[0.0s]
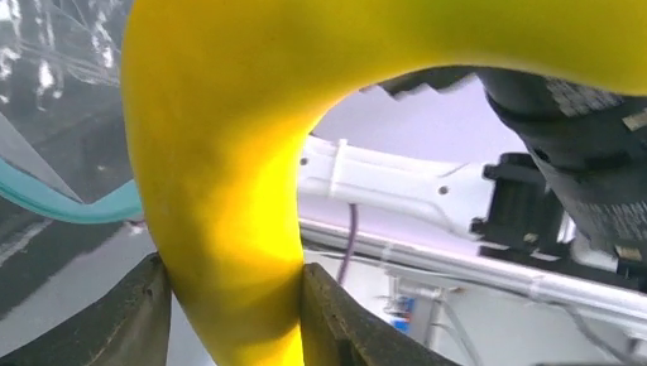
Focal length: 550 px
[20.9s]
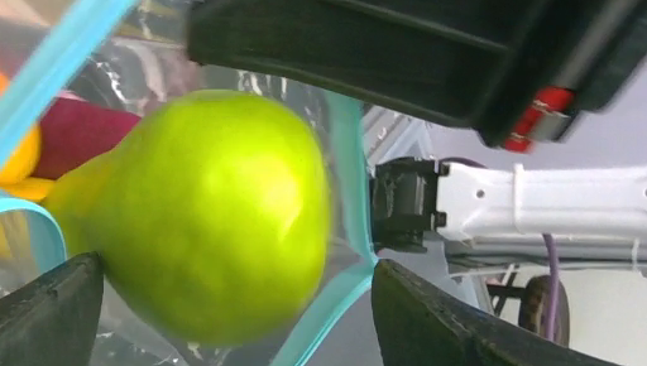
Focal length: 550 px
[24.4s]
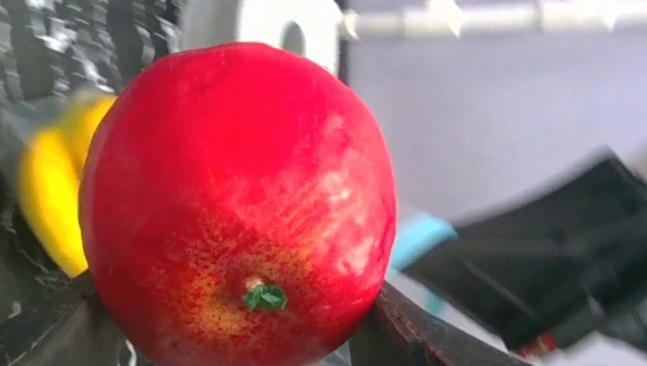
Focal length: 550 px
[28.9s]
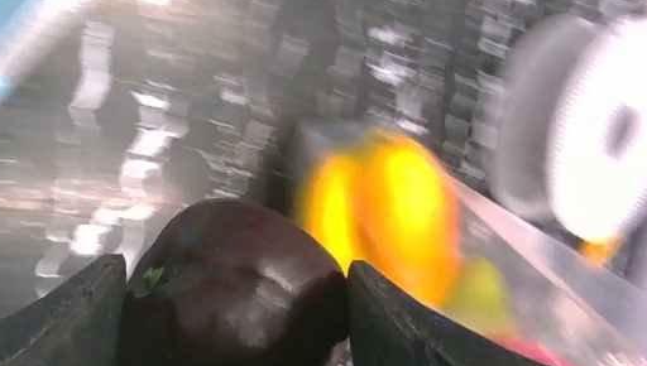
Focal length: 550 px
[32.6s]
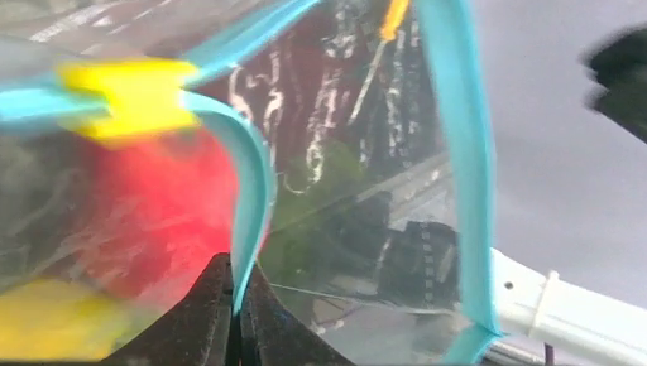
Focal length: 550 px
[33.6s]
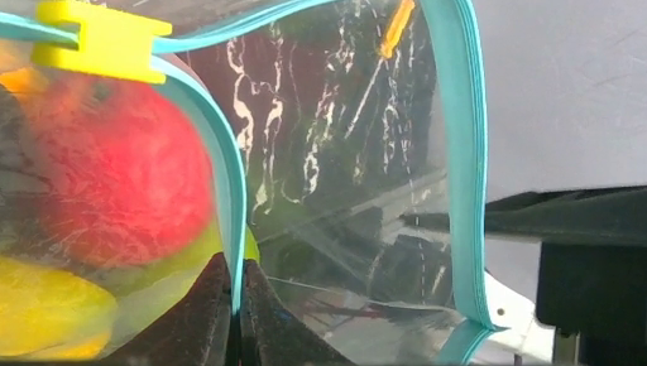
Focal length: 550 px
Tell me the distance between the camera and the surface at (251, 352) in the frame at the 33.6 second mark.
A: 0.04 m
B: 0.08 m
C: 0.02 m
B
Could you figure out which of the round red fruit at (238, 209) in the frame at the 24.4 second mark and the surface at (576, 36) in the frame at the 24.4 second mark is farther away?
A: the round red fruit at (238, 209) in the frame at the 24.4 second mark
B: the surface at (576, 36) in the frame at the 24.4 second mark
B
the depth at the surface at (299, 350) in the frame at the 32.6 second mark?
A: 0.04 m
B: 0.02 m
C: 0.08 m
C
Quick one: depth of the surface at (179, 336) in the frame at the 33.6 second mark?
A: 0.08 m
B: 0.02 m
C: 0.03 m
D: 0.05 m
A
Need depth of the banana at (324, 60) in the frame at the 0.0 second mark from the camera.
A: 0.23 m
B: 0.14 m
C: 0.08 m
C
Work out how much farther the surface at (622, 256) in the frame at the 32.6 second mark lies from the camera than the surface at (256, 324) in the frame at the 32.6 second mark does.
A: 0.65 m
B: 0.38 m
A
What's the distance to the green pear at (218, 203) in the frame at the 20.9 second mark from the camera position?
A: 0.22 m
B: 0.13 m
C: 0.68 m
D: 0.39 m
B
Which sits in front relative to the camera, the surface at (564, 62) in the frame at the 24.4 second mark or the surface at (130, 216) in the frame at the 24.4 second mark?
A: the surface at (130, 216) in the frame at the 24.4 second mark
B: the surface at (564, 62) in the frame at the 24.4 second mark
A
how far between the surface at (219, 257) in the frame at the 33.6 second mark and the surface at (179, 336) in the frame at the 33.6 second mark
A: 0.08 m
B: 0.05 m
B
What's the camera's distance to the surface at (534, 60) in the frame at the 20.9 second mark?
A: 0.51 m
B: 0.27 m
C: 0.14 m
C
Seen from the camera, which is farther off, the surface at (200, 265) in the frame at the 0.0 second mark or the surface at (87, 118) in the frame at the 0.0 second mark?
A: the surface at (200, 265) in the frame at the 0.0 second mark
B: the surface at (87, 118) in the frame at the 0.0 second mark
B
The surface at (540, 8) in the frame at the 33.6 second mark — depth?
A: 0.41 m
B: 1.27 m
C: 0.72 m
C
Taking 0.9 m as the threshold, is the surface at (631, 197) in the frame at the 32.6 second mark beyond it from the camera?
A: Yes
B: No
B
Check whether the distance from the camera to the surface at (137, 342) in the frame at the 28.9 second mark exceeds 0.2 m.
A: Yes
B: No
B
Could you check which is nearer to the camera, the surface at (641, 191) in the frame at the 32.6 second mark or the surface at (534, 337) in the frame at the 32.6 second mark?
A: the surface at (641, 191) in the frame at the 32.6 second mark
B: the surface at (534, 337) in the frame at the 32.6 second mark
B
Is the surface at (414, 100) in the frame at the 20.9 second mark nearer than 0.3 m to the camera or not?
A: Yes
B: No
A
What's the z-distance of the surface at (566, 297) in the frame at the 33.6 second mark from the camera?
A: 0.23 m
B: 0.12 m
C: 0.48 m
A
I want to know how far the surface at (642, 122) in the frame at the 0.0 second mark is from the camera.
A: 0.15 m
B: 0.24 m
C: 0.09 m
A
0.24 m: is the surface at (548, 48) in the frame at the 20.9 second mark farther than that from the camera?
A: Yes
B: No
B
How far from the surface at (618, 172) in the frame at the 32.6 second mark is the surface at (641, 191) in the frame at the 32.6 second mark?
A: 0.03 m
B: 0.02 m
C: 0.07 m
A
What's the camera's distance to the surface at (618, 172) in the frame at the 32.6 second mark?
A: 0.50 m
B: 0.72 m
B
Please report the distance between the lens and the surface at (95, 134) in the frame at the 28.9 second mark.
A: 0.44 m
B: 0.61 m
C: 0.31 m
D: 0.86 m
C
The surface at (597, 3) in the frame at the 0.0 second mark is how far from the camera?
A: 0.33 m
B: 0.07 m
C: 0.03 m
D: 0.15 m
B
